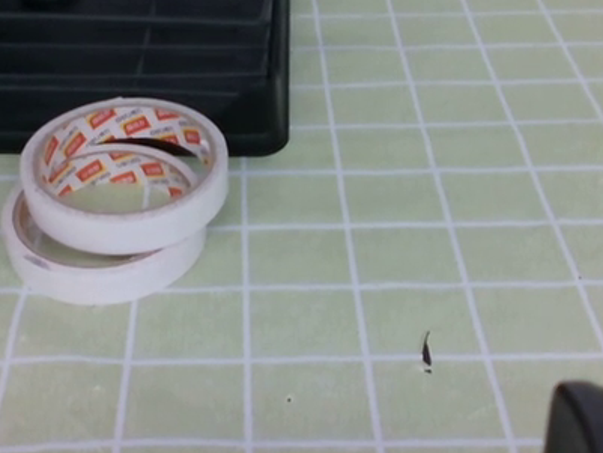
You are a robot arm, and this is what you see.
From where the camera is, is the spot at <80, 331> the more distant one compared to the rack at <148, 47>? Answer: no
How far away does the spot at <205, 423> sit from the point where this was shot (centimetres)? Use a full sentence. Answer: The camera sees the spot at <205, 423> at a depth of 35.6 centimetres.
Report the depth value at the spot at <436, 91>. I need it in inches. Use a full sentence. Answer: Measured from the camera, the spot at <436, 91> is 20.9 inches away.
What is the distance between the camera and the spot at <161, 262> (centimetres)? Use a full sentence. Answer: In this image, the depth of the spot at <161, 262> is roughly 39.7 centimetres.
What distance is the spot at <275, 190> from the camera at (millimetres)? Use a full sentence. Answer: The spot at <275, 190> has a depth from the camera of 459 millimetres.
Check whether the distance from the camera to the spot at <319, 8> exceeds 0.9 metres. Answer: no
